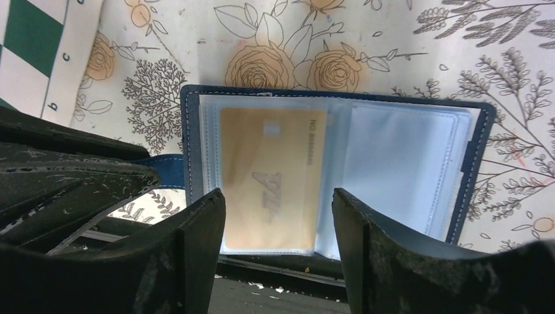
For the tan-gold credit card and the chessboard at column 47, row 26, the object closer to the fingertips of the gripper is the tan-gold credit card.
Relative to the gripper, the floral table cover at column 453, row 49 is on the right.
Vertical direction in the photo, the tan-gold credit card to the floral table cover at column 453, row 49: up.
